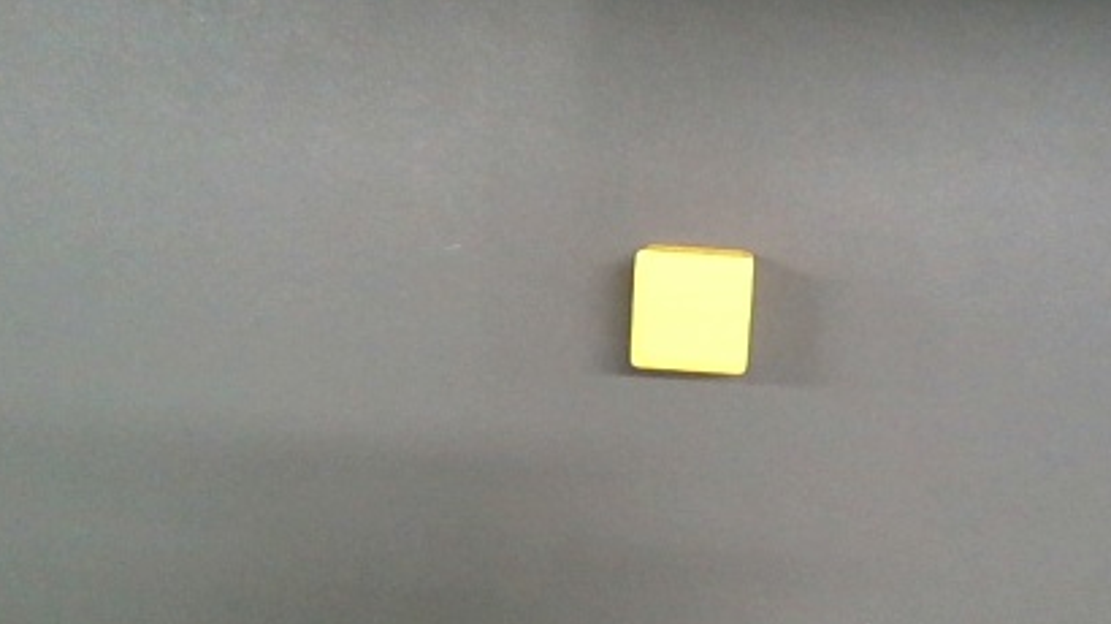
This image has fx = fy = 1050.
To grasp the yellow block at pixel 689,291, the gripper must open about 50 millimetres.
